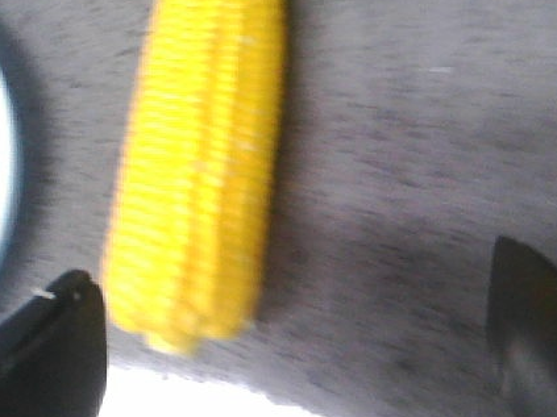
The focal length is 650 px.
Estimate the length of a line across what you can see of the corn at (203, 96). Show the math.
Physical size ≈ 4.8 cm
Opposite edges: (136, 87), (278, 107)
Apparent size = sqrt((278 - 136)^2 + (107 - 87)^2) = 143 px
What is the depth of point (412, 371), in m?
0.217
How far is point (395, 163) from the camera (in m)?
0.234
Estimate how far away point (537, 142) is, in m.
0.230
